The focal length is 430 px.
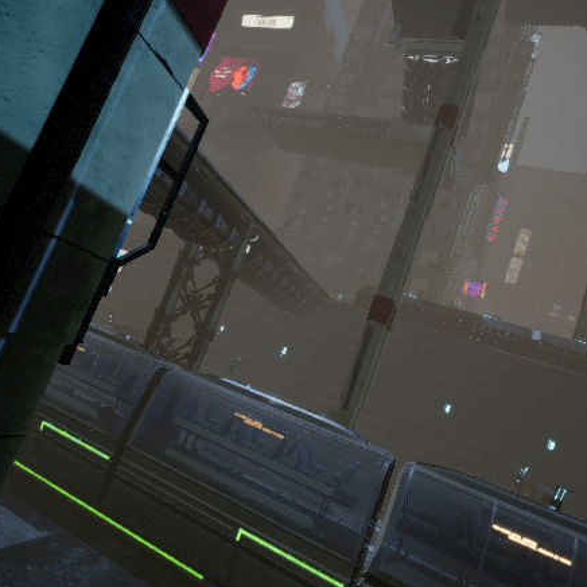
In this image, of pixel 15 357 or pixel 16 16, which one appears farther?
pixel 15 357

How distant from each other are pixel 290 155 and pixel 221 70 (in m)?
13.8

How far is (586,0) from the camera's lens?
34.3 metres

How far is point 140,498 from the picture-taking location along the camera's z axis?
1333 cm

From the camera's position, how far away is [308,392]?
30765 millimetres

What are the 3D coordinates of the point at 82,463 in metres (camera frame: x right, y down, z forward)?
(-7.00, 5.70, 14.35)

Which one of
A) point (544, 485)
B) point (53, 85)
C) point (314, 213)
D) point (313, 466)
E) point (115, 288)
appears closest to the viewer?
point (53, 85)

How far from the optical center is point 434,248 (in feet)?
138

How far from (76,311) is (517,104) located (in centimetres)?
5245

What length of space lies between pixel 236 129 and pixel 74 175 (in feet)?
134

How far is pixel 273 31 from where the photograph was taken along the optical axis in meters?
56.3

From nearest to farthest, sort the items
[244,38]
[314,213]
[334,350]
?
[334,350]
[314,213]
[244,38]

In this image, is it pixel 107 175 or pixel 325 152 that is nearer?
pixel 107 175

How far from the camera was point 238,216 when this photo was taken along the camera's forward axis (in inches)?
759

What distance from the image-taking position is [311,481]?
472 inches

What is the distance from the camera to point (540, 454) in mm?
25068

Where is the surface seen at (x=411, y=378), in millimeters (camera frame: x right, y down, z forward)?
(7976, 5797, 28554)

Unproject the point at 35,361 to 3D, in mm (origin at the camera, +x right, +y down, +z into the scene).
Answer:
(-2373, 636, 4028)

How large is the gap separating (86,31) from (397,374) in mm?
27884

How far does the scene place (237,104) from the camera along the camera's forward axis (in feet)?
185

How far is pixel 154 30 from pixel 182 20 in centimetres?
43

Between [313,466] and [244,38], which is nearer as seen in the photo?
[313,466]

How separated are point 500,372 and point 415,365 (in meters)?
5.26
